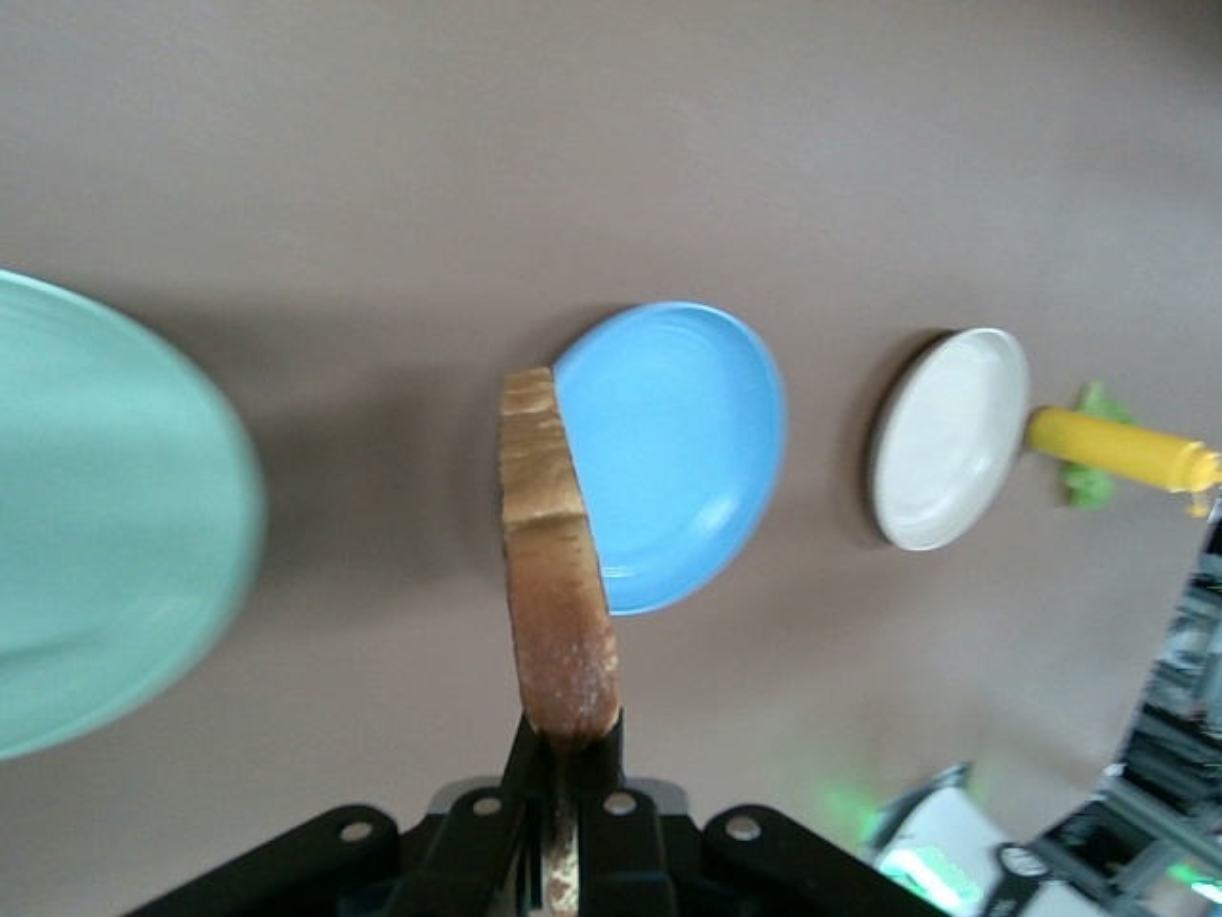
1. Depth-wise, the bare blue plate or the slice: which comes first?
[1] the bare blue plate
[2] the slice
[2]
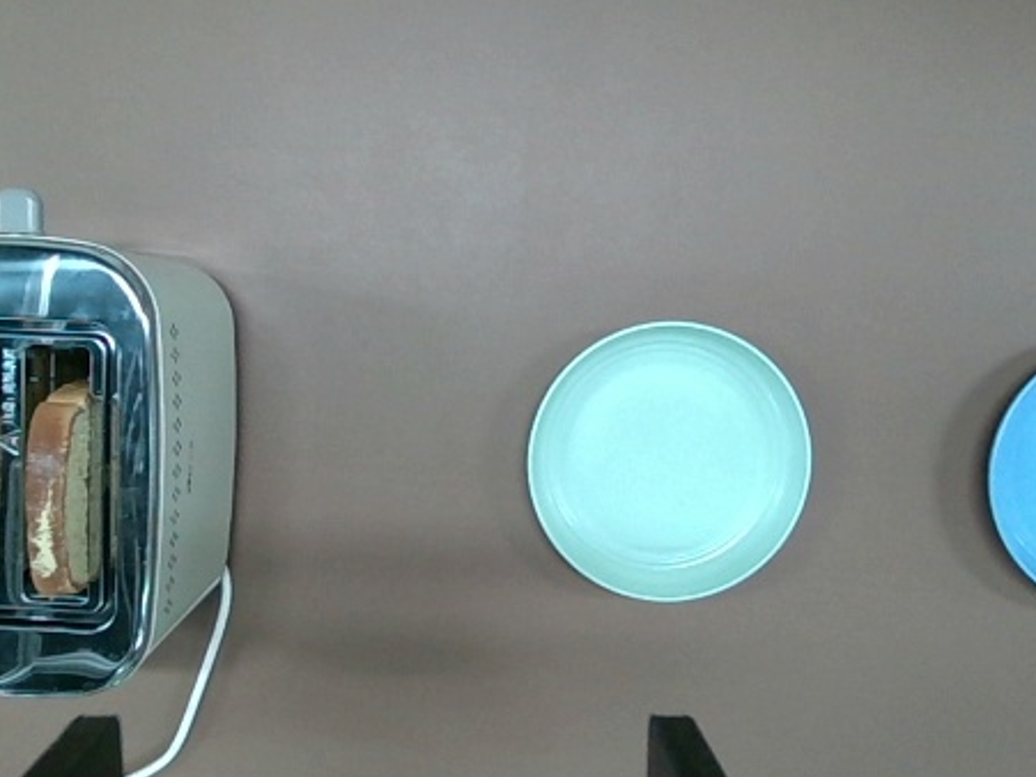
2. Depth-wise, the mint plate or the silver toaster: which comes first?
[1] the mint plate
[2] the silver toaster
[2]
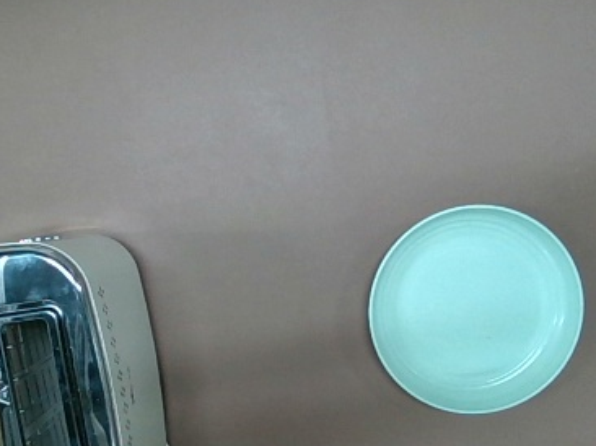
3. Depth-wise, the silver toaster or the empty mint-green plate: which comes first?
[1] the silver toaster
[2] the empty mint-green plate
[1]
